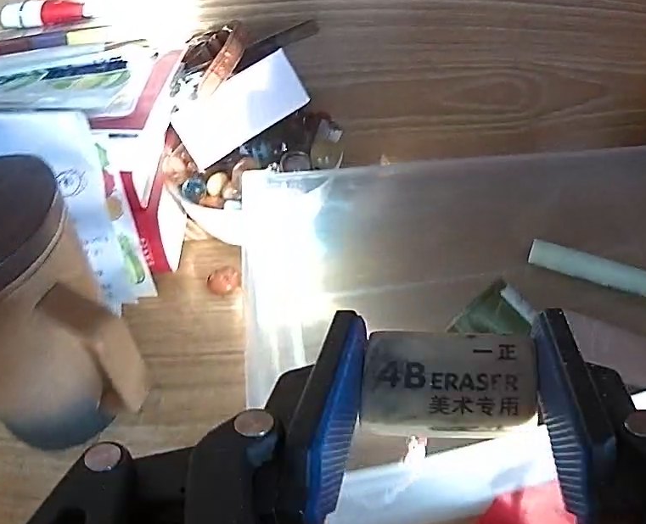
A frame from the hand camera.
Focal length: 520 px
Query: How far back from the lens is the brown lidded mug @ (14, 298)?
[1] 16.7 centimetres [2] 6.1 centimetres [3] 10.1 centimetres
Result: [1] 16.7 centimetres
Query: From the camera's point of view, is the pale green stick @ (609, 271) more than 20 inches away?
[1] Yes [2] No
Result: [2] No
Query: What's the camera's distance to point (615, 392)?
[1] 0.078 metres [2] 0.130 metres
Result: [1] 0.078 metres
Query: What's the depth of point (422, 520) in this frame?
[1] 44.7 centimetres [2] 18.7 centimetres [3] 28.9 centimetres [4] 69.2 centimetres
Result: [2] 18.7 centimetres
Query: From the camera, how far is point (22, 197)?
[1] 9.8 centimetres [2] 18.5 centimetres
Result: [2] 18.5 centimetres
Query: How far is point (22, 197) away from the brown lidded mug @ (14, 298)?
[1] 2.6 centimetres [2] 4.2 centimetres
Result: [2] 4.2 centimetres
